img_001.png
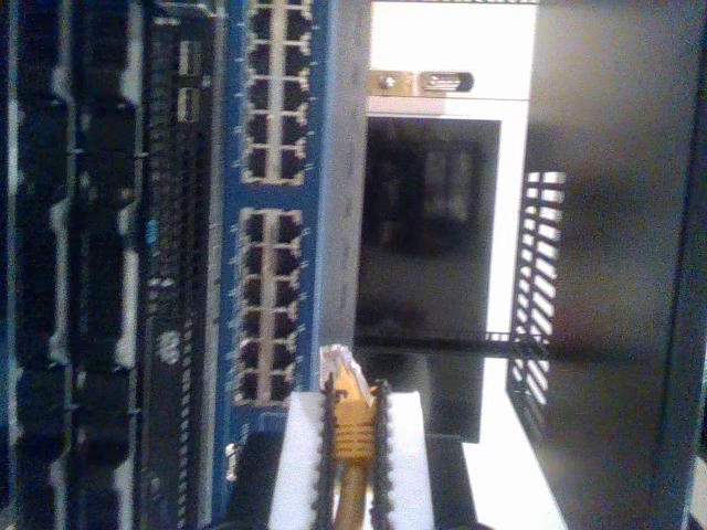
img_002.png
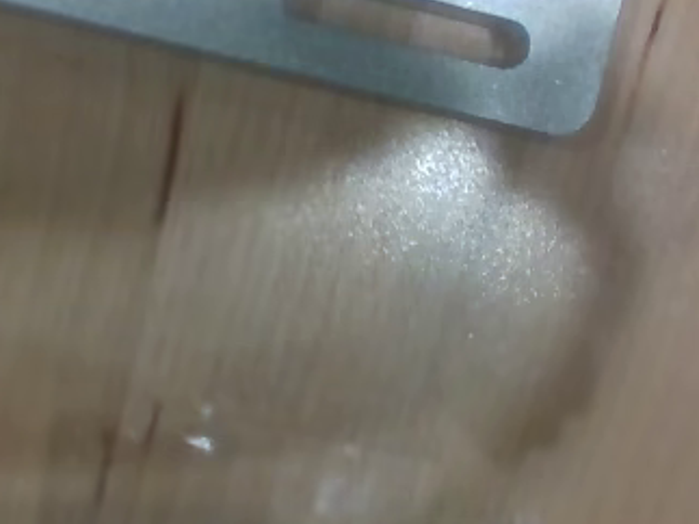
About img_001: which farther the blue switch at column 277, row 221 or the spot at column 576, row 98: The spot at column 576, row 98.
